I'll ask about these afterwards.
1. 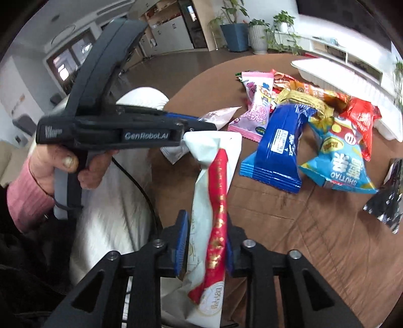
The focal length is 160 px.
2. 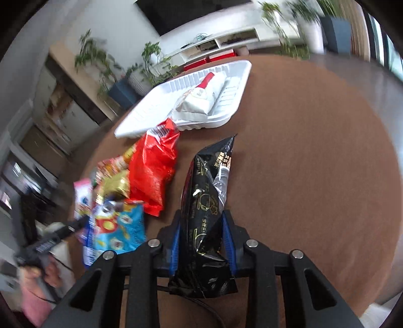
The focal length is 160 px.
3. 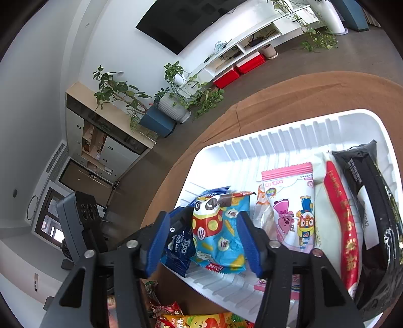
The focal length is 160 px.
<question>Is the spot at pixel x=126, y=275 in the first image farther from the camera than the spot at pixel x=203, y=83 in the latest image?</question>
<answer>No.</answer>
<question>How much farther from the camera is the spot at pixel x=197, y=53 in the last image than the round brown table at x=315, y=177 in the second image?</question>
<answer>53.9 in.</answer>
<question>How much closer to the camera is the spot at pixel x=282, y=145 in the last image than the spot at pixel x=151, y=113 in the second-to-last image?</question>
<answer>7.2 in.</answer>
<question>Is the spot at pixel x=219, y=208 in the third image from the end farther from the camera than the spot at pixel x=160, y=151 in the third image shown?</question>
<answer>No.</answer>
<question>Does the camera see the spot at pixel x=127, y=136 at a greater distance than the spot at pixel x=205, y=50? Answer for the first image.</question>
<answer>No.</answer>
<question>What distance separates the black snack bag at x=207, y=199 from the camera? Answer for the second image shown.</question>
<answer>4.1 in.</answer>
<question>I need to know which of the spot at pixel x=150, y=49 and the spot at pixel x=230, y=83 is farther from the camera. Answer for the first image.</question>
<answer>The spot at pixel x=150, y=49.</answer>
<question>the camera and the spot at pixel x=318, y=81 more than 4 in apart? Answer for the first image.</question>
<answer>Yes.</answer>
